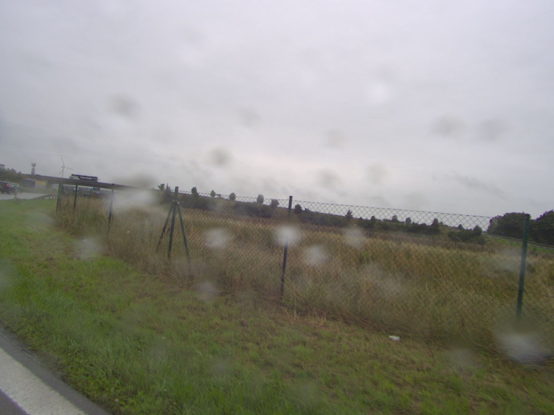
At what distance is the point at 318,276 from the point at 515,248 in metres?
41.8

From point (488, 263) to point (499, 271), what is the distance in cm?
110

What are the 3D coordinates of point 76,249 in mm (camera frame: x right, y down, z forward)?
(-5253, 1052, 8886)

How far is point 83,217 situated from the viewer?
11.0 meters

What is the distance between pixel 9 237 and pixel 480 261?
3243 centimetres

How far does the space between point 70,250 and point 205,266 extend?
4.60m

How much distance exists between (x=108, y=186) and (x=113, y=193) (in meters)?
0.22

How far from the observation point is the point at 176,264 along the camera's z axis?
6550 mm

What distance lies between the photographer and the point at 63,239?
33.2 feet

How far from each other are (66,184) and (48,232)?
262cm

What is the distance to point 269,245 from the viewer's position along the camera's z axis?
30.1 meters

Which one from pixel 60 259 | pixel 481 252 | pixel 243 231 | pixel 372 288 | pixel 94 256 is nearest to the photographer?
pixel 372 288

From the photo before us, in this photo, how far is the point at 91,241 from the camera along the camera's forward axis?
31.8 ft

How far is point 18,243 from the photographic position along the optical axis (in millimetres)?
8622

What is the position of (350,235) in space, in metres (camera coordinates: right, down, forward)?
(7.47, 2.73, 34.66)

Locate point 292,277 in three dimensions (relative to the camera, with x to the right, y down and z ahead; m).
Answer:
(0.31, 1.34, 6.77)

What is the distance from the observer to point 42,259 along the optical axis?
7282 millimetres

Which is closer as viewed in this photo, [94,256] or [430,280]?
[94,256]

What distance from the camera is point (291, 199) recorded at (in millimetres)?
5463

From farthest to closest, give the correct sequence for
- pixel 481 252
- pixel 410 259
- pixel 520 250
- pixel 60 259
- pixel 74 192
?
pixel 520 250
pixel 481 252
pixel 410 259
pixel 74 192
pixel 60 259

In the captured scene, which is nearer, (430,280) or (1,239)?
(1,239)

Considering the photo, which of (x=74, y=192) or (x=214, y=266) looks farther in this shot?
(x=74, y=192)

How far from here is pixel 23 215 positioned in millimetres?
16676
